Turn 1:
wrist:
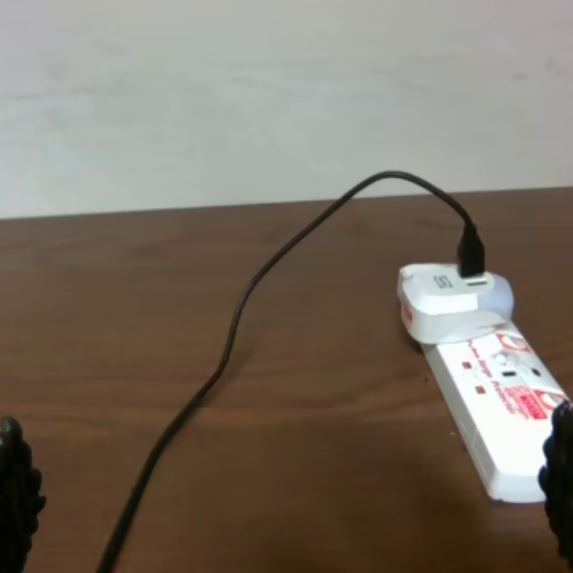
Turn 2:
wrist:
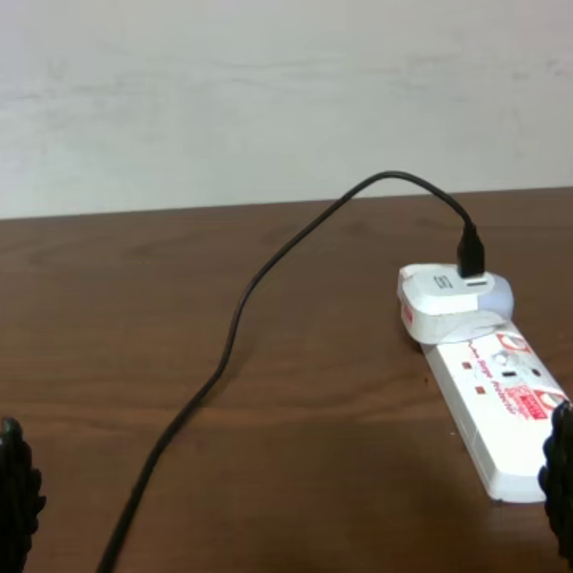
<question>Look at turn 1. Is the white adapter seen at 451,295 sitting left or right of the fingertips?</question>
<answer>Right</answer>
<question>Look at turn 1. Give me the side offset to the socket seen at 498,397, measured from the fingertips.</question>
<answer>12.6 cm to the right</answer>
